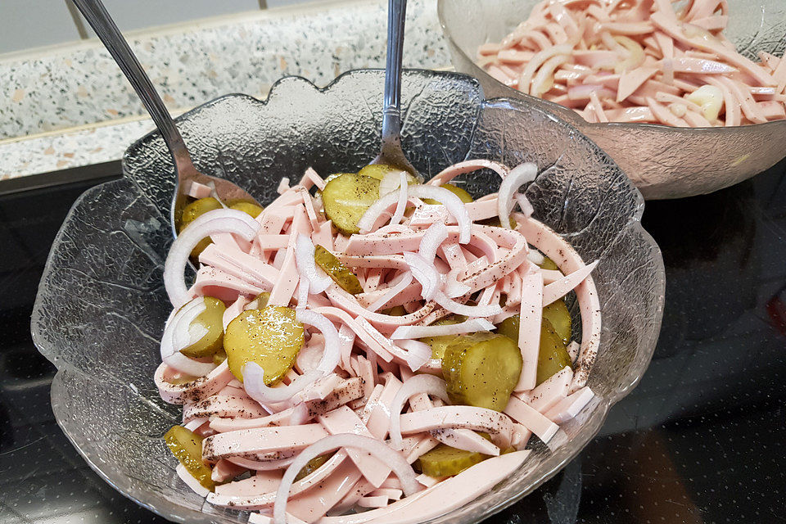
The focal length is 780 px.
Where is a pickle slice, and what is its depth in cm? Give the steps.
Location: (264, 341)
Edge pixels: (227, 354), (302, 327)
Size in the image = √((302 - 227)² + (354 - 327)²) = 80 px
Actual size ≈ 3.2 cm
Distance from the camera = focal length · actual size / size in the image = 780 · 3.2 / 80 = 31.2 cm
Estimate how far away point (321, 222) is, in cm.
37.8
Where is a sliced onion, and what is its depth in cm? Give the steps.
Location: (442, 329)
Edge pixels: (390, 335), (493, 324)
Size in the image = √((493 - 390)² + (335 - 324)²) = 104 px
Actual size ≈ 4.1 cm
Distance from the camera = focal length · actual size / size in the image = 780 · 4.1 / 104 = 30.7 cm
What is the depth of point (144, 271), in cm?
37.8
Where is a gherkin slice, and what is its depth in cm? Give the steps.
Location: (481, 370)
Edge pixels: (447, 388), (519, 350)
Size in the image = √((519 - 447)² + (388 - 350)²) = 81 px
Actual size ≈ 3.1 cm
Distance from the camera = focal length · actual size / size in the image = 780 · 3.1 / 81 = 29.9 cm
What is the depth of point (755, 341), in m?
0.379
